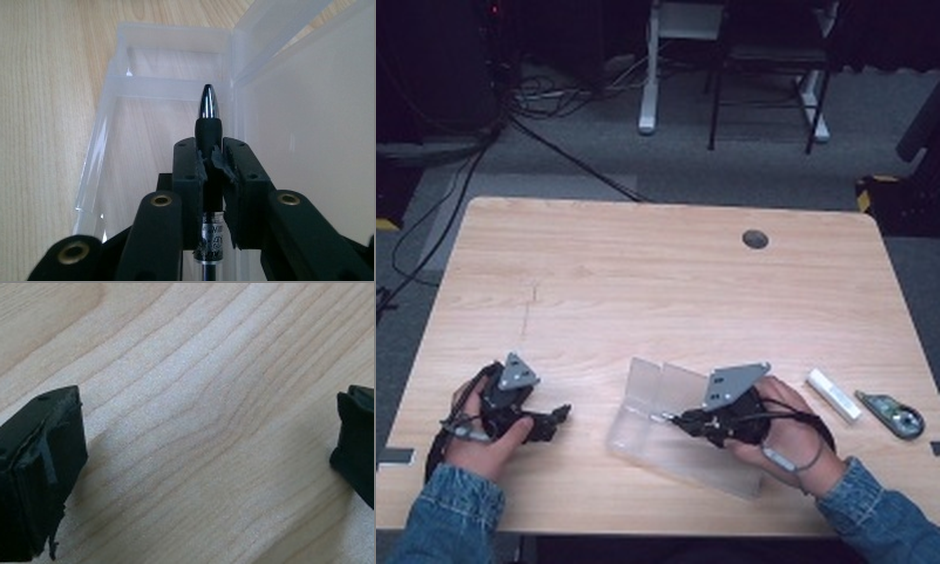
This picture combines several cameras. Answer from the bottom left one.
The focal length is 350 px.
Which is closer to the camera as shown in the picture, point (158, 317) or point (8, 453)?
point (8, 453)

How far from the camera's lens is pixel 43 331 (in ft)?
0.396

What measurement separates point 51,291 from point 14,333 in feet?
0.071

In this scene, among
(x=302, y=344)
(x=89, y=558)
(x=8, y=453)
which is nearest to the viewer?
(x=8, y=453)

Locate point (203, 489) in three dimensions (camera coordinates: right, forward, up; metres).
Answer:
(0.005, 0.099, -0.019)

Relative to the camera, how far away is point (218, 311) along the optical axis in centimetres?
12.5

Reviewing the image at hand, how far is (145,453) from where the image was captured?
103 mm

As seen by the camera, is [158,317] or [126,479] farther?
[158,317]

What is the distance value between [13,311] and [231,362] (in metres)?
0.081

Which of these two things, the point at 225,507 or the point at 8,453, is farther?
the point at 225,507

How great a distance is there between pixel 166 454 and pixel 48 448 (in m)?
0.039

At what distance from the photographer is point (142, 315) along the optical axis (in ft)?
0.406

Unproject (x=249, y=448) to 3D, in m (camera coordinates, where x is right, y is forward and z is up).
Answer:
(0.019, 0.104, -0.007)

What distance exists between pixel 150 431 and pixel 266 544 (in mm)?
46

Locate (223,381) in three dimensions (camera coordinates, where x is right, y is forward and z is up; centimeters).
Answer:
(1.2, 11.3, 1.4)

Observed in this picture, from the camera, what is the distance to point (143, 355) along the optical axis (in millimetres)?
117

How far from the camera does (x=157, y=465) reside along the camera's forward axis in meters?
0.102

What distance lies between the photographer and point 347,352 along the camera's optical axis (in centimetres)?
11.8

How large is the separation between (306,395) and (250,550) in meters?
0.052

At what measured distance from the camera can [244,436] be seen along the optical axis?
0.105 m

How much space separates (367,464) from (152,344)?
0.076 m

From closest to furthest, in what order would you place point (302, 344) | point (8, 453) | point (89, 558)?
point (8, 453) → point (89, 558) → point (302, 344)

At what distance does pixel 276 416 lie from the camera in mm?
108
